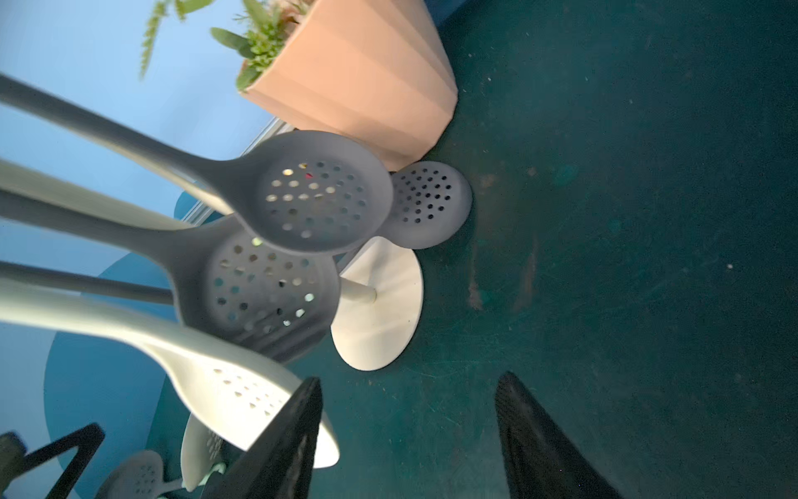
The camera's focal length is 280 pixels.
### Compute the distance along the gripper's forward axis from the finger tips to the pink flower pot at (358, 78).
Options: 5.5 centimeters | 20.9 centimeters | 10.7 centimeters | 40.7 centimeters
20.9 centimeters

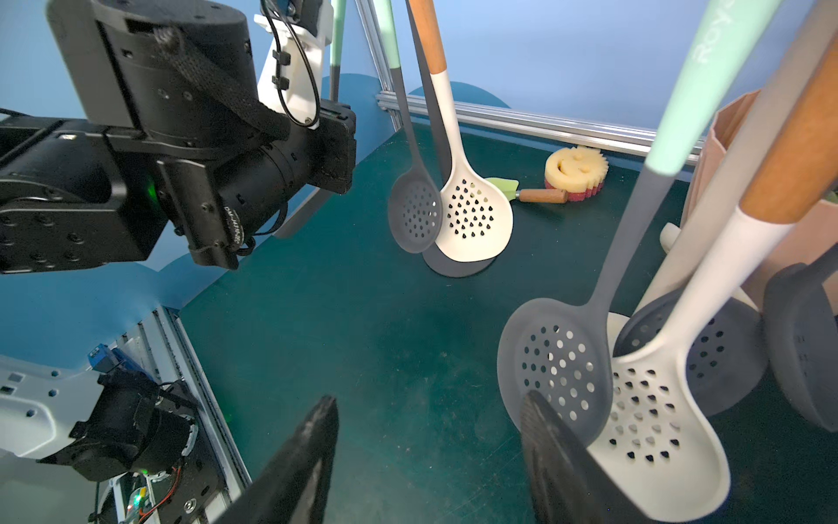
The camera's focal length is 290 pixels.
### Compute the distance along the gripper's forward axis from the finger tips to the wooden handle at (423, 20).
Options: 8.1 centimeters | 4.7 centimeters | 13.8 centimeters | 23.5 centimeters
23.5 centimeters

